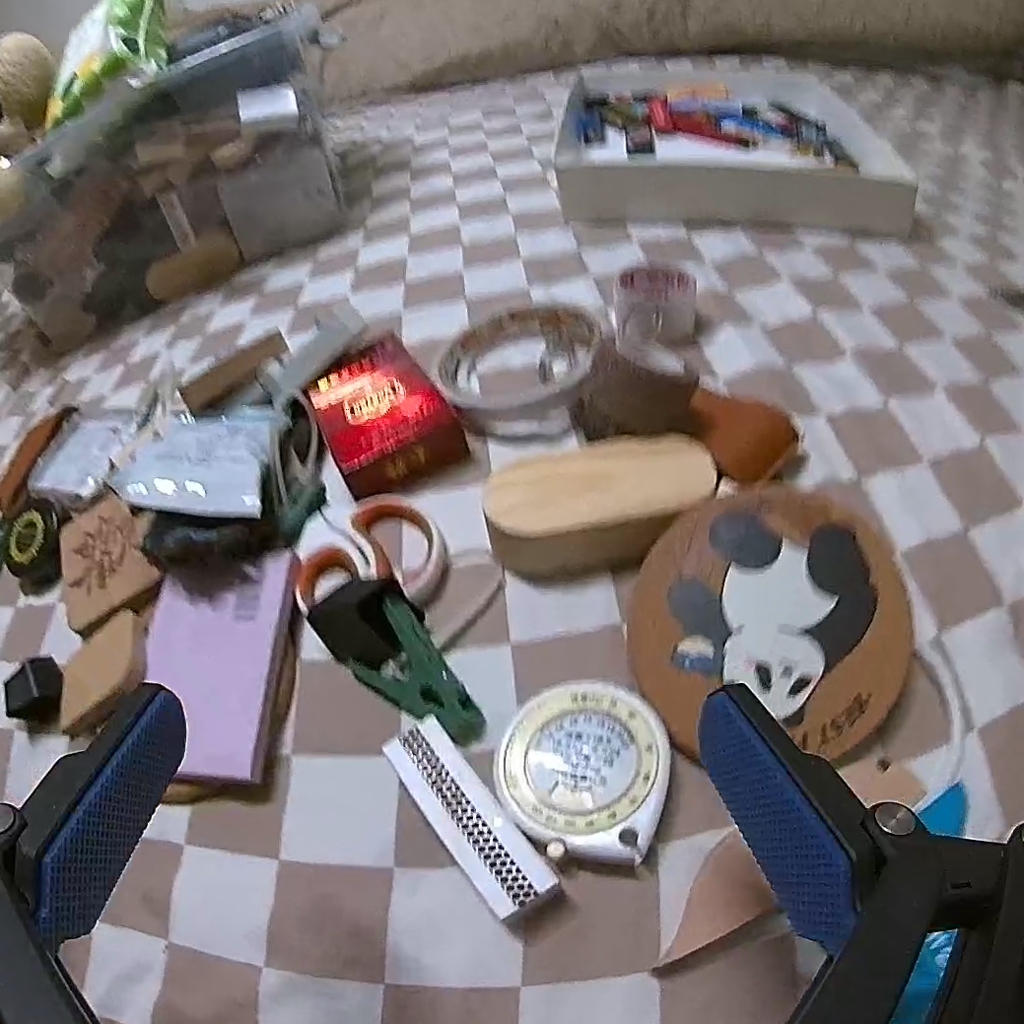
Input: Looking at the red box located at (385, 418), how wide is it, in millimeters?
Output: About 56 mm across.
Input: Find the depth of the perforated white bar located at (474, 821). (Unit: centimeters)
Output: Approximately 15.3 cm.
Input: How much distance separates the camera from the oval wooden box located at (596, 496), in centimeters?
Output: Its depth is about 20.8 cm.
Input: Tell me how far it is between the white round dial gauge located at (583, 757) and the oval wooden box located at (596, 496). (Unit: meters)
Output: Estimated: 0.090 m.
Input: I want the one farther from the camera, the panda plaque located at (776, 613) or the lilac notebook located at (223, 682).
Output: The lilac notebook is farther.
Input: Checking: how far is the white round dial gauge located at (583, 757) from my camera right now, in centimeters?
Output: I'd say 16.2 cm.
